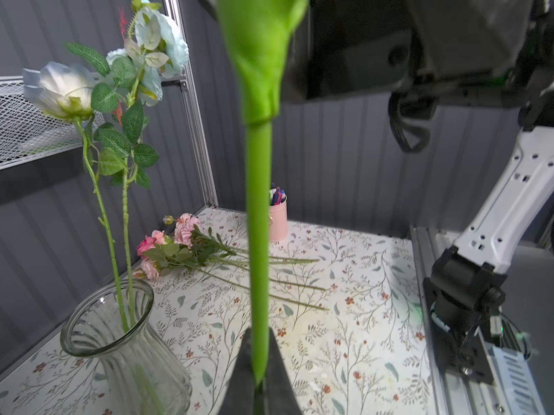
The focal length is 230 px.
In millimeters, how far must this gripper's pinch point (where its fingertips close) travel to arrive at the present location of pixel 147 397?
305

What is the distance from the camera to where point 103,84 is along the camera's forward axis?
0.888 ft

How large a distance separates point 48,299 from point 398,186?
0.915 metres

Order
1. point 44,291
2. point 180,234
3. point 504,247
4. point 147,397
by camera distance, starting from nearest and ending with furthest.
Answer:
point 147,397, point 504,247, point 44,291, point 180,234

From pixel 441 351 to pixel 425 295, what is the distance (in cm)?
11.4

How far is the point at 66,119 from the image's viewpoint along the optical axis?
11.24 inches

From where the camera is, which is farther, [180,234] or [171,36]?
[180,234]

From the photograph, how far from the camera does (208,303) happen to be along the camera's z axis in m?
0.526

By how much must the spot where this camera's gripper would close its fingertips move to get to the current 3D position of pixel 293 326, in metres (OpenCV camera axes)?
(0.039, 0.176, 0.381)

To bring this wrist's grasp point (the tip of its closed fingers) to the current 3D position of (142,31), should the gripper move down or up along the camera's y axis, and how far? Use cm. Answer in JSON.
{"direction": "up", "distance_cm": 27.5}

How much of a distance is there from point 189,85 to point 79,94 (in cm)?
55.4

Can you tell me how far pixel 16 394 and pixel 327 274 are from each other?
0.644 m

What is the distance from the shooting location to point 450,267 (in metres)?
0.404

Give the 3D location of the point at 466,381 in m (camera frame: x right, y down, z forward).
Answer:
(0.293, 0.254, 0.390)

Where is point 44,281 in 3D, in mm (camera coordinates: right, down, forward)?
(-505, 151, 460)

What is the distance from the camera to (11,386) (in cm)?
38.3

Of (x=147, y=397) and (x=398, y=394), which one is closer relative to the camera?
(x=147, y=397)

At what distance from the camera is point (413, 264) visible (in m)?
0.609

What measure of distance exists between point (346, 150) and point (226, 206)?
0.509 metres

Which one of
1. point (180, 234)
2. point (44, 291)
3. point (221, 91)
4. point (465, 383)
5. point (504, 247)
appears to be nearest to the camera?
point (504, 247)

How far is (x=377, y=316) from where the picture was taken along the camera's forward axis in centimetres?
48.9

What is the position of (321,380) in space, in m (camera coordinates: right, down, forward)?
(0.072, 0.269, 0.393)

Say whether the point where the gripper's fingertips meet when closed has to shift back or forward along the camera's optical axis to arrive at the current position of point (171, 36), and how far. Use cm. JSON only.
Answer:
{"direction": "forward", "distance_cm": 19.6}

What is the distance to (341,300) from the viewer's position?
0.526 m

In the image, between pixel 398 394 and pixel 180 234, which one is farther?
pixel 180 234

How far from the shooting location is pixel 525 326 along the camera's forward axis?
18.46 inches

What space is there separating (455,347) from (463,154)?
0.428m
